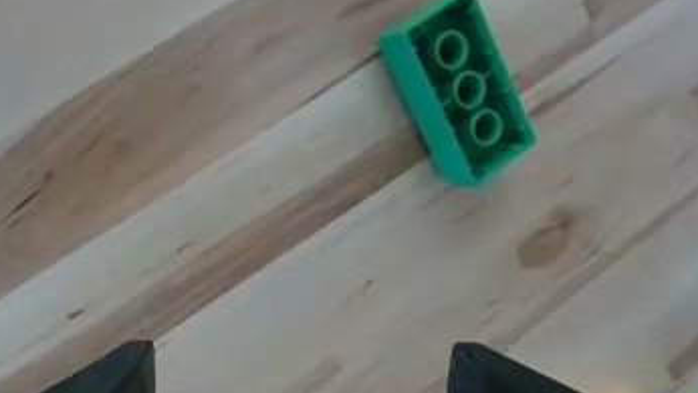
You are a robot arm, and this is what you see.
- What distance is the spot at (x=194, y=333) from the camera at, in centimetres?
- About 24 cm.
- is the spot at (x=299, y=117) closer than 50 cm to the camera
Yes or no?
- Yes.
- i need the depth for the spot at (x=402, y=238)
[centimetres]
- About 27 cm.
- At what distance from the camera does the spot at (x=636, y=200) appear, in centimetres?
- About 32 cm.
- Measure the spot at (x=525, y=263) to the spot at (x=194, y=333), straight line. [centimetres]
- About 15 cm.
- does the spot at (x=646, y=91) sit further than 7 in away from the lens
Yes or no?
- Yes.
